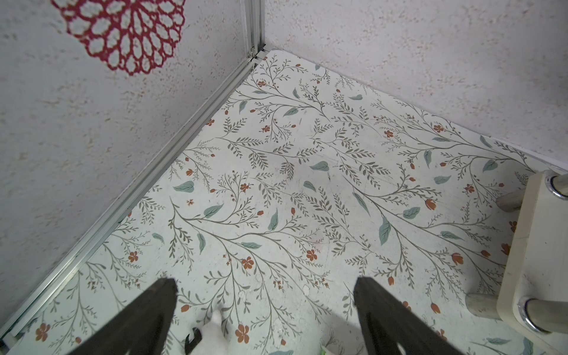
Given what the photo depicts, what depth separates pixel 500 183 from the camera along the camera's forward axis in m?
0.315

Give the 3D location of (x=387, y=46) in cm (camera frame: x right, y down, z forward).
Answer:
(21.5, -22.1, 36.2)

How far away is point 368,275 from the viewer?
10.43 inches

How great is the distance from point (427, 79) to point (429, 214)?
23.3cm

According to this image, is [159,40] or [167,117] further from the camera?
[167,117]

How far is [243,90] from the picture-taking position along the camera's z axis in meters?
0.398

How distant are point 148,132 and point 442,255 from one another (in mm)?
495

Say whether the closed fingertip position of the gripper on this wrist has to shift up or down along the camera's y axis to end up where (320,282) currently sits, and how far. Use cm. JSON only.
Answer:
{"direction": "down", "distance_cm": 8.2}

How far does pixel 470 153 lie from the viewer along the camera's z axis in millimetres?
337

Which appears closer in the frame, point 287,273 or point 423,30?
point 287,273

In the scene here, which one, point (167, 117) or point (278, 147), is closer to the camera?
point (278, 147)

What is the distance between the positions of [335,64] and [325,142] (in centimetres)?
19.7

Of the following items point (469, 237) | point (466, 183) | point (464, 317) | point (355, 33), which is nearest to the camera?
point (464, 317)

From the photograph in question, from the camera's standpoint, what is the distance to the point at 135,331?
0.219 ft

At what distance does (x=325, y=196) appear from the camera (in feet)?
1.015

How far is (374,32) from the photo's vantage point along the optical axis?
357 millimetres

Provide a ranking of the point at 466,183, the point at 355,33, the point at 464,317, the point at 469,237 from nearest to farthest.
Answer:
the point at 464,317, the point at 469,237, the point at 466,183, the point at 355,33

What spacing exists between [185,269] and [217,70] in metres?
0.376

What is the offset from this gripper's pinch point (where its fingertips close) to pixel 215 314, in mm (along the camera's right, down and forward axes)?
(-66, 107, 144)

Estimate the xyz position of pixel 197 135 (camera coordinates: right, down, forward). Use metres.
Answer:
(-0.130, -0.067, 0.355)

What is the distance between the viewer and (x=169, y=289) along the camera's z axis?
0.089 meters

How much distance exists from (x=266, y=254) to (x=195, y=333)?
11.4cm

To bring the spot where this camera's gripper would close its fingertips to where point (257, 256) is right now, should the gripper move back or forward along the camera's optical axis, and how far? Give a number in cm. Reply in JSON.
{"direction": "forward", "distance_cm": 18.0}

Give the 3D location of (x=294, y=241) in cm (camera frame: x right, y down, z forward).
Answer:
(3.5, 8.8, 28.3)

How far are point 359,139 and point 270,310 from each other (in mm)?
288

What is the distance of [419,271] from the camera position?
10.49 inches

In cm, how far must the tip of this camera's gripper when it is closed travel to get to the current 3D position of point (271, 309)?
18.9
